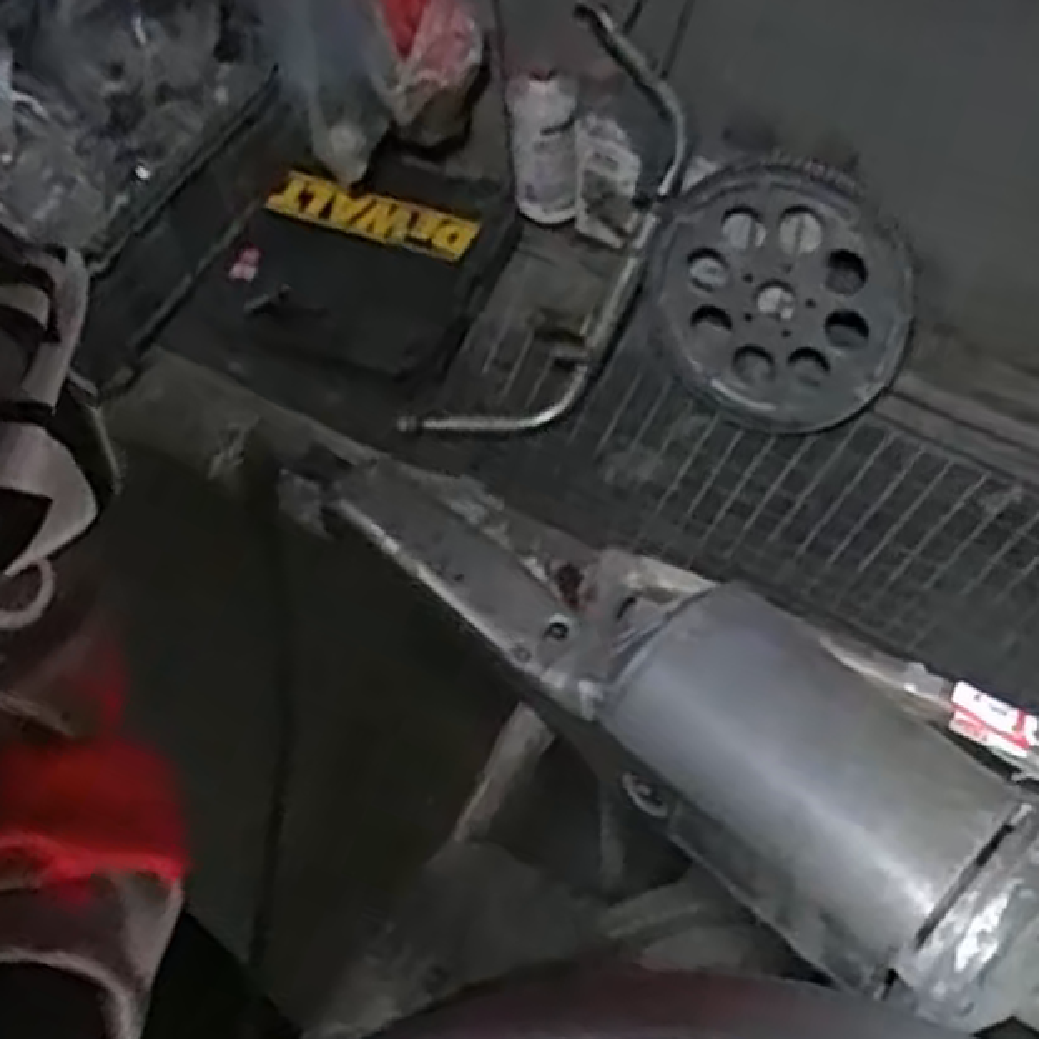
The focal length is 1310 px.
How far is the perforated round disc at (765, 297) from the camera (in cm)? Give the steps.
Edge pixels: (780, 160), (780, 435)
Real span: about 31.8 cm
Span in the image = 435 - 160 = 275 px
Depth = focal length * real span / span in the image = 1310 * 31.8 / 275 = 151.5 cm
